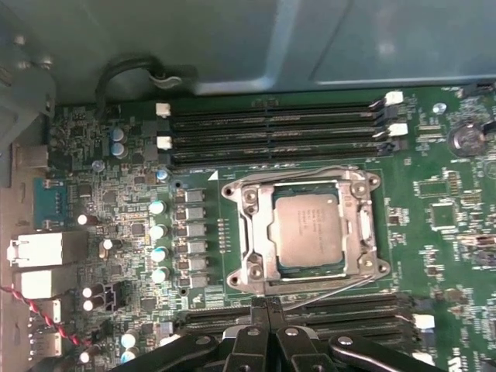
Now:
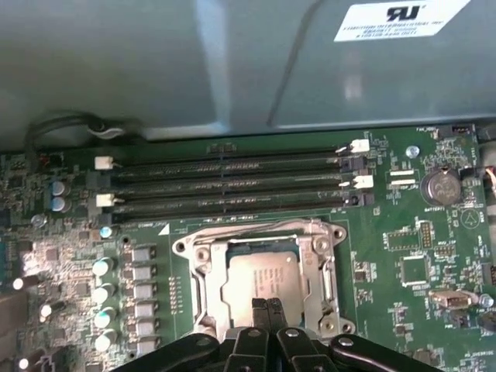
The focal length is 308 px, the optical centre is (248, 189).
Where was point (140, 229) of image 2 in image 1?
[192, 175]
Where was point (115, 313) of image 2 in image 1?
[167, 252]
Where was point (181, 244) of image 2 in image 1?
[229, 189]
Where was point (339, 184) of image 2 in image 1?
[373, 136]
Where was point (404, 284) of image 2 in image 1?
[434, 229]
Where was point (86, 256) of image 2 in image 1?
[141, 199]
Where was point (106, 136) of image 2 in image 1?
[165, 86]
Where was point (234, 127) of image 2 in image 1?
[278, 83]
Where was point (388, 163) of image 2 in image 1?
[417, 118]
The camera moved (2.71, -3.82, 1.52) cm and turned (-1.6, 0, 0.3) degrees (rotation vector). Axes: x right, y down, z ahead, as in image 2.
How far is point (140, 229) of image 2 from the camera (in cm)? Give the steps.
In image 1: (192, 175)
Lens distortion: small
Without the rotation = (192, 175) rotated by (1.6, 0, -0.3) degrees = (192, 167)
Shift in y = 167 - 229 = -62 px
Pixels from centre = 167 - 189 = -22 px
Depth = (focal length × move down - pixels from centre × move ahead) / shift = (308 × (-3.82) - (-22) × 1.52) / (-62) = (-1176.56 - (-33.44)) / (-62) = -1143.12 / (-62) = 18.4 cm
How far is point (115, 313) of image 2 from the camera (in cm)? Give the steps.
In image 1: (167, 252)
Lens distortion: small
Without the rotation = (167, 252) rotated by (1.6, 0, -0.3) degrees = (168, 244)
Shift in y = 244 - 313 = -69 px
Pixels from centre = 244 - 189 = 55 px
Depth = (focal length × move down - pixels from centre × move ahead) / shift = (308 × (-3.82) - 55 × 1.52) / (-69) = (-1176.56 - 83.6) / (-69) = -1260.16 / (-69) = 18.3 cm
